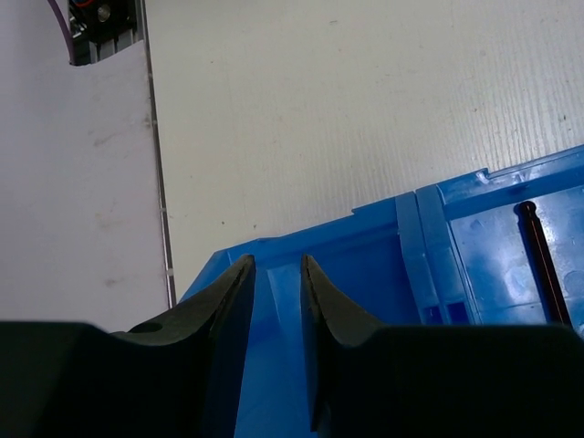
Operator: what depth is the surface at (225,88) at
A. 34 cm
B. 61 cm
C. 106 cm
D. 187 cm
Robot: A.
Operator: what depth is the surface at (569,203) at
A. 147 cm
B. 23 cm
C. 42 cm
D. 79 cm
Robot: B.
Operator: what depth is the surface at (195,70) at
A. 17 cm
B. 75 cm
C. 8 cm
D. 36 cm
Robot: D.
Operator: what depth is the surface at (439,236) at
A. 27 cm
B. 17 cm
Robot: B.
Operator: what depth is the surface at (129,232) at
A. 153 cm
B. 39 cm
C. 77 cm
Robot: B.
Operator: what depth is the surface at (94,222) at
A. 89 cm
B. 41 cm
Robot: B.
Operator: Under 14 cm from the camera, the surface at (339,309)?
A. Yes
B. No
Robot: A.
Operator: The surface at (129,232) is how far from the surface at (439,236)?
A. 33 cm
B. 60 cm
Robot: A.
